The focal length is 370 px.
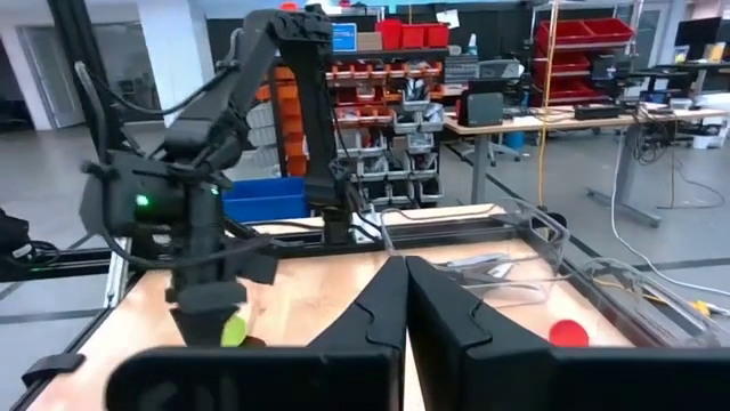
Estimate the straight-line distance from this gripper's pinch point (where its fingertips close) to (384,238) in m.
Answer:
0.591

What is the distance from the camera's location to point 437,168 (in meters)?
2.372

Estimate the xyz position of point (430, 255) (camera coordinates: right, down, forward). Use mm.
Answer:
(118, 89, 677)

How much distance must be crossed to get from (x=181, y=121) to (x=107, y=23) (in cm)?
551.5

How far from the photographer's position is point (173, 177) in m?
0.358

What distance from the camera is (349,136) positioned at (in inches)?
89.60

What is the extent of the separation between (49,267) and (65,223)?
298.0 cm

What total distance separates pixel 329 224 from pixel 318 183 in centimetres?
9.2

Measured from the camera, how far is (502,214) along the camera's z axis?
0.782 meters

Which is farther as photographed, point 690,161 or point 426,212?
point 690,161

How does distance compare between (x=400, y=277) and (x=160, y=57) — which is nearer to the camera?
(x=400, y=277)

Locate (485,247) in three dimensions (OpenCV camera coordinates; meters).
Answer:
(0.224, 0.077, 0.694)

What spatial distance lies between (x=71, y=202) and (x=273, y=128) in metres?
2.270

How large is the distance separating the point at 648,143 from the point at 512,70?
130.7 cm

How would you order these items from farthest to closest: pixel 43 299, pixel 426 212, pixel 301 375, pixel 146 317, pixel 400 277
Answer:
1. pixel 426 212
2. pixel 43 299
3. pixel 146 317
4. pixel 400 277
5. pixel 301 375

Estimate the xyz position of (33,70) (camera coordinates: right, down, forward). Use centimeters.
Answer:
(-429.6, -175.6, 468.7)

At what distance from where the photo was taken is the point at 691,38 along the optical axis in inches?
169.07

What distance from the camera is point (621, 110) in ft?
7.826

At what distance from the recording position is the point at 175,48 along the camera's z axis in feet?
14.866

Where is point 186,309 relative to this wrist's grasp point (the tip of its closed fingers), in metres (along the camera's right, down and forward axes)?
(-0.173, 0.075, 0.221)

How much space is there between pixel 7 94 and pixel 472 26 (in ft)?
20.365

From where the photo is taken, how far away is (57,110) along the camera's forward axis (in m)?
4.949

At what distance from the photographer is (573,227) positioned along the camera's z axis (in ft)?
8.703

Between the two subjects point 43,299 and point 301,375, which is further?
point 43,299

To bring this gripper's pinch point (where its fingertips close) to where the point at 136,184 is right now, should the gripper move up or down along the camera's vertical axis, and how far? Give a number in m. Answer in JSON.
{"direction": "up", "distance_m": 0.038}

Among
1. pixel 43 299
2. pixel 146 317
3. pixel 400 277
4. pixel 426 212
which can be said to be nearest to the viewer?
pixel 400 277

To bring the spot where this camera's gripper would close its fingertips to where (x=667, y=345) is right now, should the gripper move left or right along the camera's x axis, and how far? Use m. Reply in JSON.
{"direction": "right", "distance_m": 0.326}
